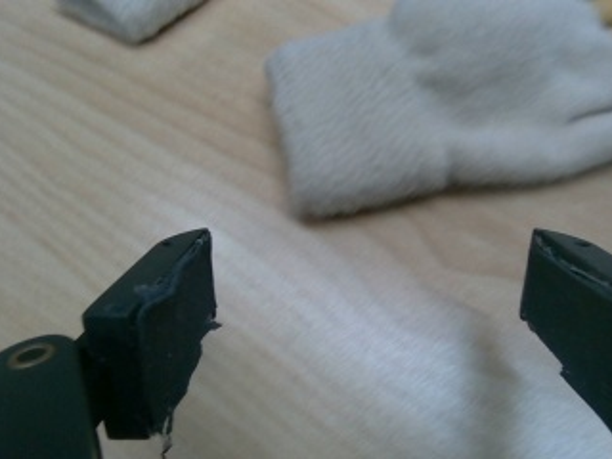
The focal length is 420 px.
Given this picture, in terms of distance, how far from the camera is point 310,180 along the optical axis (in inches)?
5.43

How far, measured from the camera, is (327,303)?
12.9 cm

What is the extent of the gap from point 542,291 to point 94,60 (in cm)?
21.3

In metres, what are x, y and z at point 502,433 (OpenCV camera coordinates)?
(0.052, 0.054, 0.106)

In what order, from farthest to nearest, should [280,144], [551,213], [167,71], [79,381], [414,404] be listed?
1. [167,71]
2. [280,144]
3. [551,213]
4. [414,404]
5. [79,381]

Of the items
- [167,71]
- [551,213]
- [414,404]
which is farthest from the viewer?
[167,71]

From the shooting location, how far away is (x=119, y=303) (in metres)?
0.068

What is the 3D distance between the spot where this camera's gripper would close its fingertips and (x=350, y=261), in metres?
0.024

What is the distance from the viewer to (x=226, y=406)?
0.385ft

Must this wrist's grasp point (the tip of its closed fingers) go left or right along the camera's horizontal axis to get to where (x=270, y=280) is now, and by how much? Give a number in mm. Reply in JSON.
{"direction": "left", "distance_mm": 27}

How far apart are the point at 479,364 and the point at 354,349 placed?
0.035 metres

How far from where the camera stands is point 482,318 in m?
0.121

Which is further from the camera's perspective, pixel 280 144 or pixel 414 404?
pixel 280 144

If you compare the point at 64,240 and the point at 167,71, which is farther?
the point at 167,71

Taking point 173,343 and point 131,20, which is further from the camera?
point 131,20

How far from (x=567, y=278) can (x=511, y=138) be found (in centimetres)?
8.1

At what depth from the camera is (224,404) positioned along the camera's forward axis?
11.7 centimetres

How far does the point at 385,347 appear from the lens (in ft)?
0.395

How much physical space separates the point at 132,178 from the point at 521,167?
0.463ft

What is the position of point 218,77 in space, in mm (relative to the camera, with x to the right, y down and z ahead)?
(-38, -68, 188)

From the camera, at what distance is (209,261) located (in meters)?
0.097

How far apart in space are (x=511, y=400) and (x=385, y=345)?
1.45 inches

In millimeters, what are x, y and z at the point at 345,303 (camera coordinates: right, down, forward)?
(12, 23, 129)

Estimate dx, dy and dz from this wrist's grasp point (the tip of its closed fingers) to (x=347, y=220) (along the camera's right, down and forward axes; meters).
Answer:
(-0.002, -0.009, 0.032)

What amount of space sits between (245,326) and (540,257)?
0.084 m

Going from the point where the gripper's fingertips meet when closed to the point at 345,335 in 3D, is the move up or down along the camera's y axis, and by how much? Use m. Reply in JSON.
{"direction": "down", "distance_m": 0.025}

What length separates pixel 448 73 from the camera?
0.472ft
